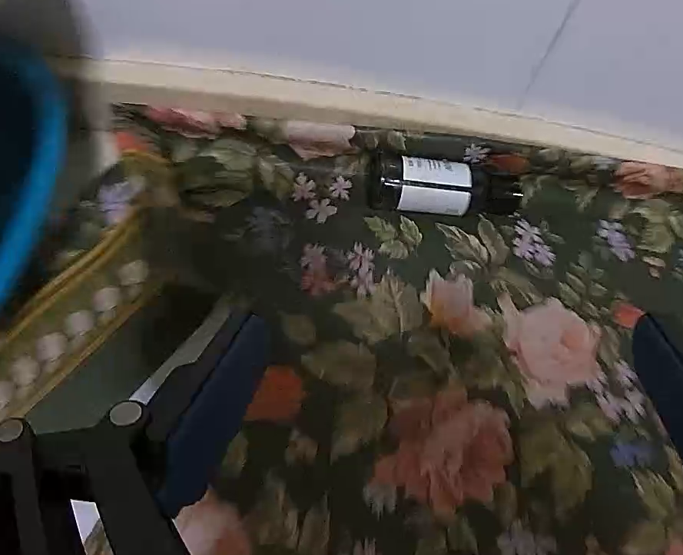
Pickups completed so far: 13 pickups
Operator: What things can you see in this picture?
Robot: Dark bottle, floral cloth, blue-rimmed object, gripper fingers
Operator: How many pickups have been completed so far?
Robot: So far, 13 pickups have been completed.
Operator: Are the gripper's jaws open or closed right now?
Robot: Open, holding nothing
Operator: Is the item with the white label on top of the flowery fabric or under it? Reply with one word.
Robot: On
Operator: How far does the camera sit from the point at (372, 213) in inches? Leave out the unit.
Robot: 9
